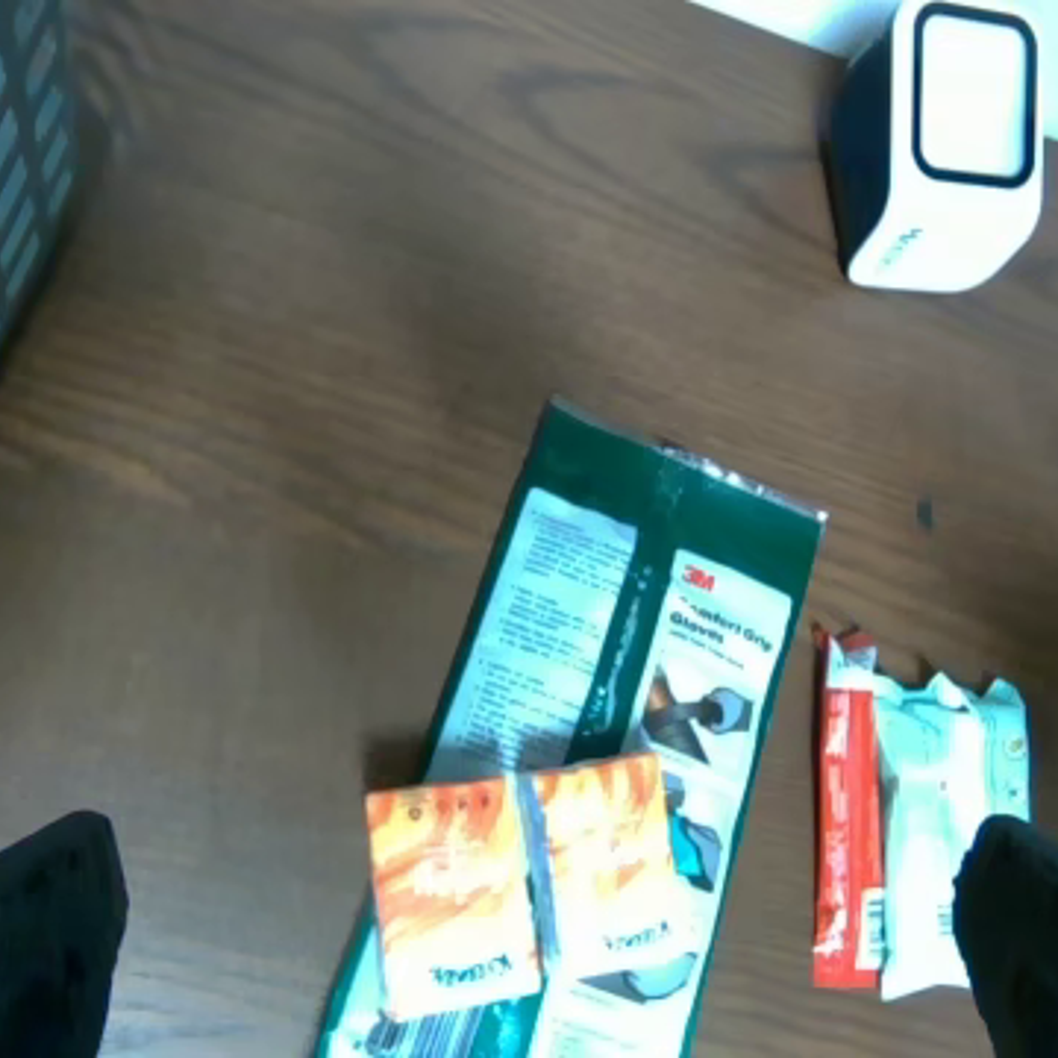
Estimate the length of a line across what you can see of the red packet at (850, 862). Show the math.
Real span ≈ 14.9 cm
Endpoints: (847, 989), (856, 633)
Apparent span = sqrt((856 - 847)^2 + (989 - 633)^2) = 356 px
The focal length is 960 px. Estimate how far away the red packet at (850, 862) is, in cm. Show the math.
Distance = focal length * real span / apparent span = 960 * 14.9 / 356 = 40.2 cm
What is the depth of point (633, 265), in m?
0.470
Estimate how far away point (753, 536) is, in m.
0.439
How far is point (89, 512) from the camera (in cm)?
37.2
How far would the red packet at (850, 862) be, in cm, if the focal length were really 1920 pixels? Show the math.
Distance = focal length * real span / apparent span = 1920 * 14.9 / 356 = 80.4 cm
